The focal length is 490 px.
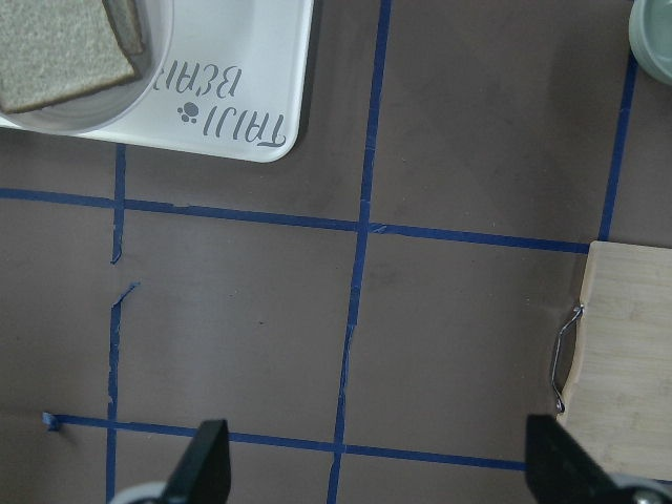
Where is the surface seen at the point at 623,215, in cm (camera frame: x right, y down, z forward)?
(27.9, -3.6, 47.7)

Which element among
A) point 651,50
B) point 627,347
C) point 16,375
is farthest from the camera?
point 16,375

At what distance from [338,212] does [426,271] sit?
107mm

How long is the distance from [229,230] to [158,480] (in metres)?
0.29

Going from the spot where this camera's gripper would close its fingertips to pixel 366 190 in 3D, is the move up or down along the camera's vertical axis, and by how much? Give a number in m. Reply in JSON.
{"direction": "up", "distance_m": 0.118}

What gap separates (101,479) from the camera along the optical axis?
1.756ft

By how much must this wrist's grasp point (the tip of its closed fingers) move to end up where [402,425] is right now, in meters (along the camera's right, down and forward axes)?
(0.056, 0.126, 0.356)

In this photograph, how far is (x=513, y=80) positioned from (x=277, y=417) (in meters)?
0.41

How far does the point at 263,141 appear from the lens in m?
0.47

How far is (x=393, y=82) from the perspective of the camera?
465mm

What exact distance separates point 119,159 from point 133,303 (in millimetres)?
147

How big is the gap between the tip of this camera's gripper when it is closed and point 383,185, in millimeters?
344

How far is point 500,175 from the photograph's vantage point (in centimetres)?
47.5

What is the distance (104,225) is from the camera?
0.49 meters

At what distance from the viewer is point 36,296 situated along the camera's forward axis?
1.650ft

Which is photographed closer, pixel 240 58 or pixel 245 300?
pixel 240 58

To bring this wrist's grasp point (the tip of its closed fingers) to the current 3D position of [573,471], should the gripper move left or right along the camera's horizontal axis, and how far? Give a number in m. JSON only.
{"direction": "right", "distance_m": 0.044}

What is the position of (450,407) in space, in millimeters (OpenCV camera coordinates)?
(118, 163, 512)

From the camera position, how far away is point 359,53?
0.46m

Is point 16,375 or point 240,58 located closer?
point 240,58

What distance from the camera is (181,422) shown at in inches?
20.54

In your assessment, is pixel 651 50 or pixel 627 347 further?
pixel 627 347

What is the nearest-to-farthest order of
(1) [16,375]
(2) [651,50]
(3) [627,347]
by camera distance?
(2) [651,50] < (3) [627,347] < (1) [16,375]

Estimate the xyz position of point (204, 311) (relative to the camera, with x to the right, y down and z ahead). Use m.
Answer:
(-0.137, 0.061, 0.502)

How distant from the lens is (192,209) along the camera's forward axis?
1.595 ft

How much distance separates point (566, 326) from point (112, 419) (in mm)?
484

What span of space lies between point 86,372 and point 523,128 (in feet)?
1.67
